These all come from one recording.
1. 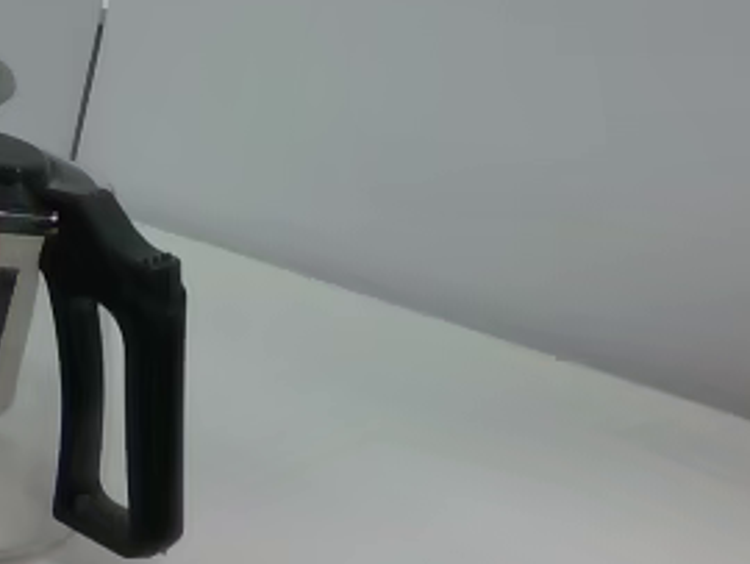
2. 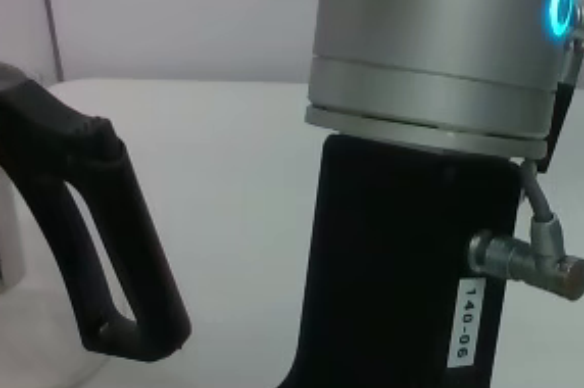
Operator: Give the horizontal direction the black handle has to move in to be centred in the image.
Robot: right
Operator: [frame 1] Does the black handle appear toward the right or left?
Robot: left
